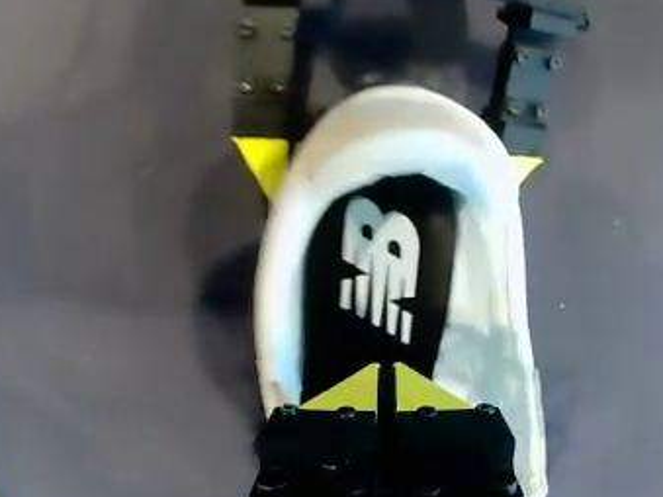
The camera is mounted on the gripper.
How far does the camera sit from the black printed insole @ 376,265? I need it in millimeters.

157 mm.

From this vantage point, how far off is pixel 388,45? I need it in millimeters.

188 mm.

What's the camera's distance to pixel 333,40? I need it in millimeters.

188 mm.

how far away is pixel 632,249 from the camera in this shot
I need it in millimeters.

197 mm.

At what distance from the camera does pixel 149,415 appear? I need it in millimeters.

222 mm.

Need to know if pixel 648,476 is further from the camera than pixel 470,104.

Yes.

What's the camera's distance to pixel 501,81? I need it in millimeters.

139 mm.

Could you work out the distance between pixel 333,40 and the black printed insole @ 376,265? I need it in millimeters.

116 mm.

